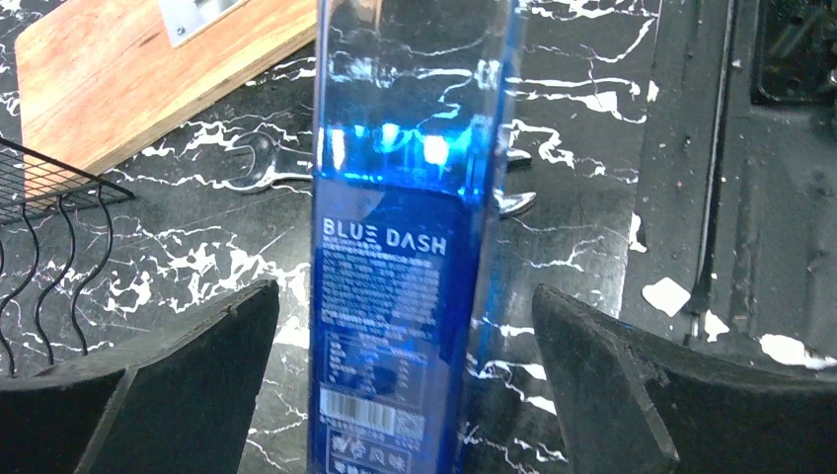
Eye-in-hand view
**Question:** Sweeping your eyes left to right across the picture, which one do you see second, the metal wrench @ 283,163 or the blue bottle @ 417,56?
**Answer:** the blue bottle

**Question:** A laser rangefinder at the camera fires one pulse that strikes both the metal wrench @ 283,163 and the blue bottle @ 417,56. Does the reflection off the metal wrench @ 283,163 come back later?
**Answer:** yes

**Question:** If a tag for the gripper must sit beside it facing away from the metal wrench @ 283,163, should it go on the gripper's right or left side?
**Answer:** right

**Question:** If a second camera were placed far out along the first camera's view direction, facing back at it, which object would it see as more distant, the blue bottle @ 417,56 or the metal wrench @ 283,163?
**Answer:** the blue bottle

